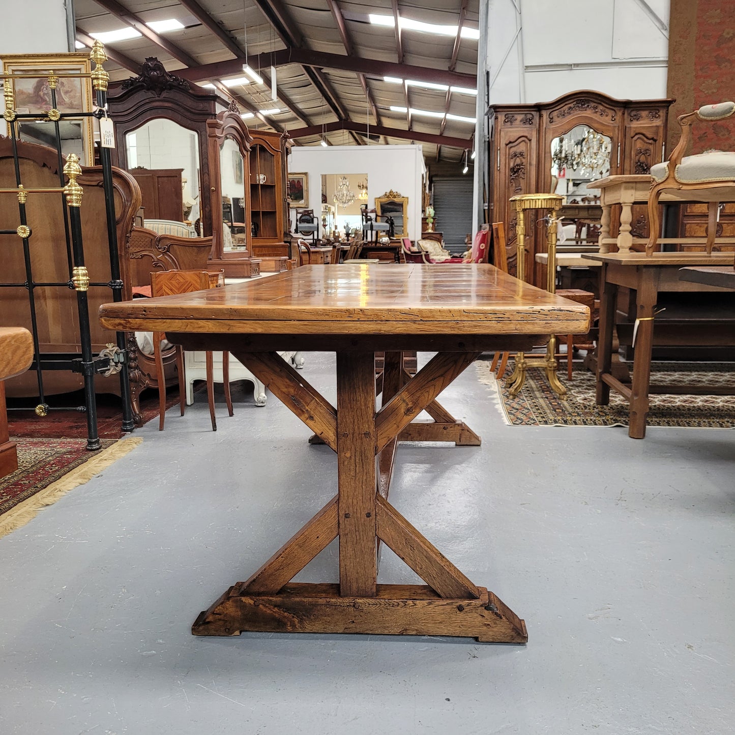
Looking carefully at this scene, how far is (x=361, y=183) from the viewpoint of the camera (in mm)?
16828

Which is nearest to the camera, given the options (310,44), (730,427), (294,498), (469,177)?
(294,498)

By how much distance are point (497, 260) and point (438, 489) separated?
2.79m

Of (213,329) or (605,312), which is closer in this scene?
(213,329)

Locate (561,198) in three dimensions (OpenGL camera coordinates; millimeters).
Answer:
(1262, 1100, -4105)

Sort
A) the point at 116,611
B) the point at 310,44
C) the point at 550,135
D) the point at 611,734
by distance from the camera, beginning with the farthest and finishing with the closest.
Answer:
the point at 310,44 > the point at 550,135 > the point at 116,611 > the point at 611,734

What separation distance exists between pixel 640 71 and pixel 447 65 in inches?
212

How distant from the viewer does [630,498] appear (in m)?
2.49

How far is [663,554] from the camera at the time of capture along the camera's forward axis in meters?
2.03

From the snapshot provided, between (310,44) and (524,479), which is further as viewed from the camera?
(310,44)

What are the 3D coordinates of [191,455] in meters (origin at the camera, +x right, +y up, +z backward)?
(-0.85, -0.43, -3.06)

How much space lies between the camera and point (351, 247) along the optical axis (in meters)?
12.2

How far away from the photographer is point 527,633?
1.61 m

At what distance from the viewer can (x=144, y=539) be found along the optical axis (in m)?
2.17

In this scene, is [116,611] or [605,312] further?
[605,312]

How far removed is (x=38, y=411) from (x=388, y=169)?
14680 mm

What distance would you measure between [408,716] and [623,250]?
3153 mm

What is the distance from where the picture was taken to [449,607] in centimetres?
159

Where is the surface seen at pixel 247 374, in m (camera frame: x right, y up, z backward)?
(-0.79, -0.04, -4.16)

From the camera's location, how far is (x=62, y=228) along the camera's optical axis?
3594 millimetres

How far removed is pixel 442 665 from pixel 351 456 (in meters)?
0.54

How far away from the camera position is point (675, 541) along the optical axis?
212 centimetres

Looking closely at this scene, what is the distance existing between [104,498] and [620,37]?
700cm
